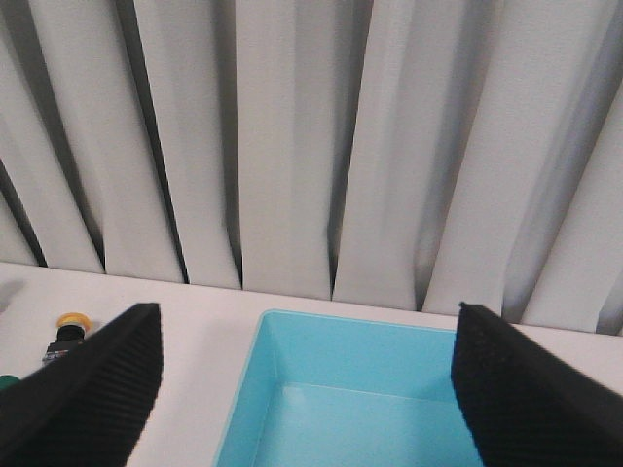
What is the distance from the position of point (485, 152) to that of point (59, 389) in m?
0.471

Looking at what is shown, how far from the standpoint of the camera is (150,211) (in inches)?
23.96

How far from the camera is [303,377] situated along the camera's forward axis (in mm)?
538

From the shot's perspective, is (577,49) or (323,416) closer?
(577,49)

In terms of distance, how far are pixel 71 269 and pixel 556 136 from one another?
2.129 feet

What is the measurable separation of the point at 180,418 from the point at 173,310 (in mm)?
162

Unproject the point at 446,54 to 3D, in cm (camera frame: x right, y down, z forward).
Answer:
(13.0, -15.8, 45.4)

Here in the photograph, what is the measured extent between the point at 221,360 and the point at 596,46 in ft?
1.652

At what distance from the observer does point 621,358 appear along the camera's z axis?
58.2cm

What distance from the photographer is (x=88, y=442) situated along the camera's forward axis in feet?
0.271

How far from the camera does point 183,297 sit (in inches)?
26.05

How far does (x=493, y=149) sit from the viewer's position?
18.78 inches

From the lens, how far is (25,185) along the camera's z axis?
0.603m

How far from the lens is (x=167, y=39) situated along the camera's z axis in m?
0.457

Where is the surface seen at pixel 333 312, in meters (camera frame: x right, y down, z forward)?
(0.034, 0.122, 0.644)

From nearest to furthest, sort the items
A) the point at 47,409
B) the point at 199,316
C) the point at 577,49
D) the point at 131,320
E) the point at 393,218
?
the point at 47,409
the point at 131,320
the point at 577,49
the point at 393,218
the point at 199,316

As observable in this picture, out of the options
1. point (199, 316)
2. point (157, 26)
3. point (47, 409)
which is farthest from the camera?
point (199, 316)

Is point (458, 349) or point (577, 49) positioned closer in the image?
point (458, 349)

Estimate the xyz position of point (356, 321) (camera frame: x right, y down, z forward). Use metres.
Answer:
(0.049, 0.100, 0.483)

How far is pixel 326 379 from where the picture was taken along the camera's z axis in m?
0.534

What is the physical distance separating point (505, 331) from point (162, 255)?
0.610m

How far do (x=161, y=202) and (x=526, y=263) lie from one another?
18.11 inches

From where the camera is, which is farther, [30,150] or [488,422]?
[30,150]
